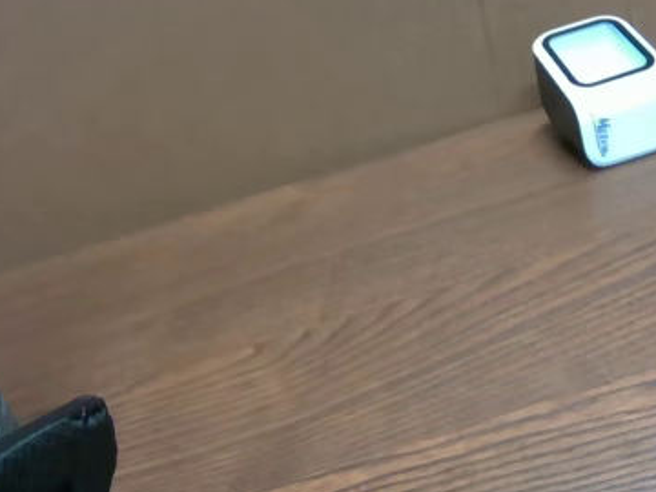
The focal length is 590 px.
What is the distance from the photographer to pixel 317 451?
321 millimetres

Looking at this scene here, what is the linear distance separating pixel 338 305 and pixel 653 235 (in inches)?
8.66

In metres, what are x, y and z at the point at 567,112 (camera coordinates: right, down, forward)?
(0.196, -0.110, 0.458)

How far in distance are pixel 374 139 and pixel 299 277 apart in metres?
0.212

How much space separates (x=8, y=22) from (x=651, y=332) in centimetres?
59.3

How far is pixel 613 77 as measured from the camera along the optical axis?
439mm

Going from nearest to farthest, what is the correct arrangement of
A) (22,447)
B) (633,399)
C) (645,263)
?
(22,447) < (633,399) < (645,263)

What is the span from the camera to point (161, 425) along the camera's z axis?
38.1cm

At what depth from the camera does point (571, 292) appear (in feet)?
1.148

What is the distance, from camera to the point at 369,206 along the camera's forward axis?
0.530 meters

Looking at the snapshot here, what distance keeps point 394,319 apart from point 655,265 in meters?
0.168

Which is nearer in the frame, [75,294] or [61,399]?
[61,399]

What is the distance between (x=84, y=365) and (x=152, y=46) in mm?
298

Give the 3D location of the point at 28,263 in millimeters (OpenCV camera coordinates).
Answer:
(-313, 17, 678)

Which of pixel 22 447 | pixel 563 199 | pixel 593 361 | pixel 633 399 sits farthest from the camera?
pixel 563 199

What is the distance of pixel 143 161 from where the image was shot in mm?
637

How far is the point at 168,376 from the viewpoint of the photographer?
1.385 feet

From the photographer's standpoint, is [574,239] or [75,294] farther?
[75,294]

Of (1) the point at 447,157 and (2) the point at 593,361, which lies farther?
(1) the point at 447,157

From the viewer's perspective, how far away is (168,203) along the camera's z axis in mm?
658

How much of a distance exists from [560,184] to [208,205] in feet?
1.218

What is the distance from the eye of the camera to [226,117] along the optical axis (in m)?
0.611

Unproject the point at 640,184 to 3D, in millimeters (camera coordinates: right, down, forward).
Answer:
(237, -46, 418)
